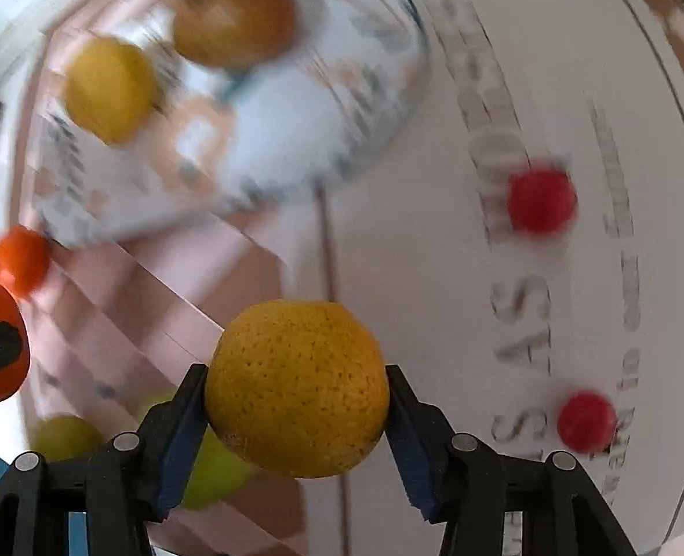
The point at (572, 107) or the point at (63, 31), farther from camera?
the point at (63, 31)
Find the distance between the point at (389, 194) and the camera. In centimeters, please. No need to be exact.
16 cm
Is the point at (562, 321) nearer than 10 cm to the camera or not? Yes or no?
no
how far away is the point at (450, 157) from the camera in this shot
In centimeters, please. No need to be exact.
15 cm
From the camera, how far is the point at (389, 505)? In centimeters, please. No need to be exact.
16 cm
